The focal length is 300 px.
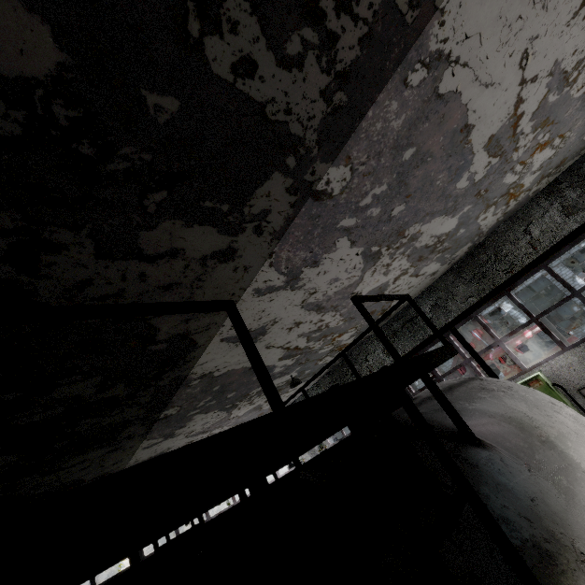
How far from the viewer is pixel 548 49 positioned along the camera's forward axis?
4706 mm

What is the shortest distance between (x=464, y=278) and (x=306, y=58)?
1052 cm

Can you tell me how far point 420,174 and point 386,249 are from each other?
224 centimetres

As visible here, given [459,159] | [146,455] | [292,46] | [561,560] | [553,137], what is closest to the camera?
[561,560]

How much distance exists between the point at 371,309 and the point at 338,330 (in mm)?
1418

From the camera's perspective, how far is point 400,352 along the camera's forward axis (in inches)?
516

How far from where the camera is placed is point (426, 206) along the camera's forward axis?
22.5ft

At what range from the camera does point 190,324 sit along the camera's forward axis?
5.96 meters

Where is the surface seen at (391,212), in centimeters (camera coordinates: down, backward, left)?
(-168, -629, -207)

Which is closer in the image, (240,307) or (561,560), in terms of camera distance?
(561,560)

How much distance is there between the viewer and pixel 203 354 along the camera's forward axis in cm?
727

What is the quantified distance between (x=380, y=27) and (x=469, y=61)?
181 cm

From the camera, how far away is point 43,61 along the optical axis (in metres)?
2.22

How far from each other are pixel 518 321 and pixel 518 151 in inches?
1125

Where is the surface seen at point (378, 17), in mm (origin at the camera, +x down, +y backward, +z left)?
(-2871, -3114, -898)

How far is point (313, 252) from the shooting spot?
6069mm

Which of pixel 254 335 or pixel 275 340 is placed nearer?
pixel 254 335

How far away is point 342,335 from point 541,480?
9029 millimetres

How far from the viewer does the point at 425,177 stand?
587 cm

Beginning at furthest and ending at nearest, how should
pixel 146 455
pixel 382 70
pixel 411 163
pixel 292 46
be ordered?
pixel 146 455 > pixel 411 163 > pixel 382 70 > pixel 292 46

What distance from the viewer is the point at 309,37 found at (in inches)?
116

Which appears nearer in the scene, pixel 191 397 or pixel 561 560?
pixel 561 560

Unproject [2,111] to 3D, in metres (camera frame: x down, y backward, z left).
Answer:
(-1.41, -2.32, 2.26)
